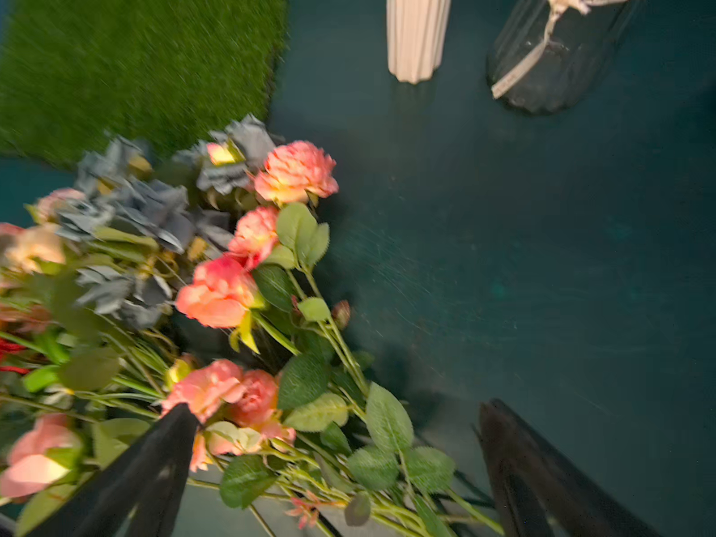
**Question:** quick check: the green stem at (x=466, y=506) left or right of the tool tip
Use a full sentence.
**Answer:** The green stem at (x=466, y=506) lies to the gripper's right.

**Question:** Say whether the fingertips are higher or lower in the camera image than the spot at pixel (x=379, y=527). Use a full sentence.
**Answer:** The fingertips are higher in the camera image.

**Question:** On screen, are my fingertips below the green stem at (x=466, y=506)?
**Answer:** No.

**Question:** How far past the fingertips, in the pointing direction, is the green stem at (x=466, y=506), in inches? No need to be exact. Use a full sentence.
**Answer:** The forward distance from the fingertips along the approach axis to the green stem at (x=466, y=506) is 3 inches.

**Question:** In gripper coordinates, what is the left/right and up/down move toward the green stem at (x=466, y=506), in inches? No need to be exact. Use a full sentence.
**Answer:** To center the green stem at (x=466, y=506) on the tool axis, the gripper moves 5 inches right and 8 inches down.

